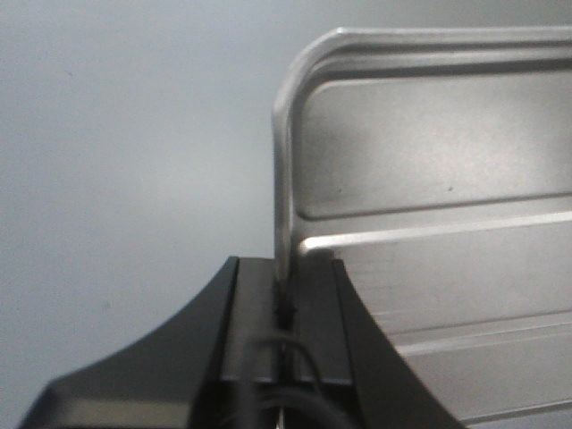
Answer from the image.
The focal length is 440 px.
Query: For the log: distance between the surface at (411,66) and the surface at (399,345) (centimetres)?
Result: Straight line: 8.8 cm.
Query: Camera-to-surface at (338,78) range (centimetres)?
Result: Depth: 12.5 cm.
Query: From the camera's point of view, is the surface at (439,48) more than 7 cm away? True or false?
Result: True.
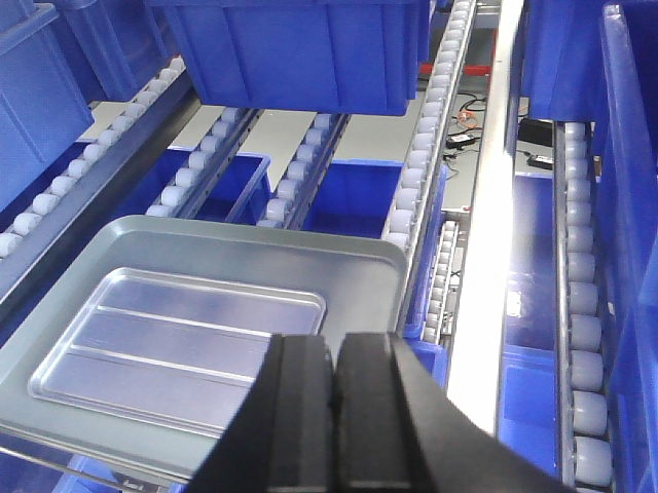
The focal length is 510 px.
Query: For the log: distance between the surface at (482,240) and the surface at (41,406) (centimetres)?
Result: Straight line: 38.8 cm.
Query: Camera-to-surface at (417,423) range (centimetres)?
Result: Depth: 8.0 cm.
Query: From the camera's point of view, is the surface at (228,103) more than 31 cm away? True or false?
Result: True.
